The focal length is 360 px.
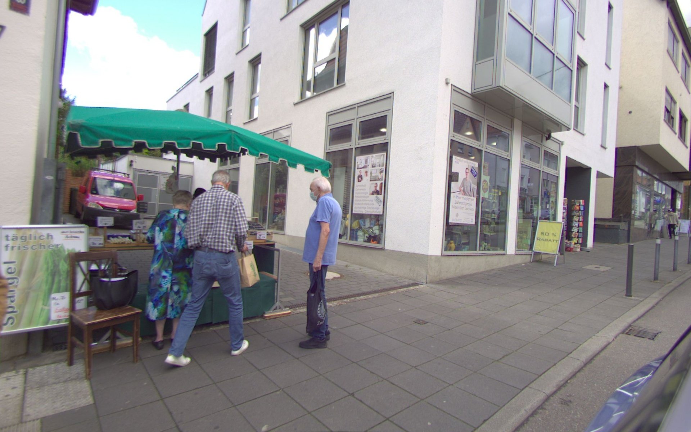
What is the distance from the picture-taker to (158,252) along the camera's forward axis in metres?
3.47

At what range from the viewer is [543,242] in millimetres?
9792

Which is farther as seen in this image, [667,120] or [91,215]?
[667,120]

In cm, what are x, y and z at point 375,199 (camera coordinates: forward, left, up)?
(824, -79, 27)

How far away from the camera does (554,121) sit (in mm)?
9449

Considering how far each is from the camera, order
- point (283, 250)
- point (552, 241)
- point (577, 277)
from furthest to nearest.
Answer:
1. point (552, 241)
2. point (577, 277)
3. point (283, 250)

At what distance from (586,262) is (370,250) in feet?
20.4

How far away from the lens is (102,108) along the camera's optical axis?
3661 millimetres

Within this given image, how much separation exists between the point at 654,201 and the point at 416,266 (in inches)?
759

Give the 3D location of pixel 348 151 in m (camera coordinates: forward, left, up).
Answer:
(10.24, -0.21, 1.68)

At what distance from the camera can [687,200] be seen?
27.1 metres

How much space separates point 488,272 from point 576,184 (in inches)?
323

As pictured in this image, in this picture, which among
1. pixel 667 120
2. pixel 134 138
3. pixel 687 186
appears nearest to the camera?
pixel 134 138

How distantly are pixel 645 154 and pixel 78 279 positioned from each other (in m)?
22.2

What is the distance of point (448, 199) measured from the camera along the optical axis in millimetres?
7243

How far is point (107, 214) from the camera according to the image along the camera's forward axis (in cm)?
381

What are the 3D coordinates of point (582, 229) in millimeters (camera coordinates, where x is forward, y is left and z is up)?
(12855, -8688, -597)

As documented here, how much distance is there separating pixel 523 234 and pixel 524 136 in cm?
295

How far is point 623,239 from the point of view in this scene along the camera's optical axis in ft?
51.6

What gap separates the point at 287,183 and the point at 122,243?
7.26 metres

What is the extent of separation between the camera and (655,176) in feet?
62.5

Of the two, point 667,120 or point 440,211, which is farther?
point 667,120

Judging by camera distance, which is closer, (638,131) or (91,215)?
(91,215)
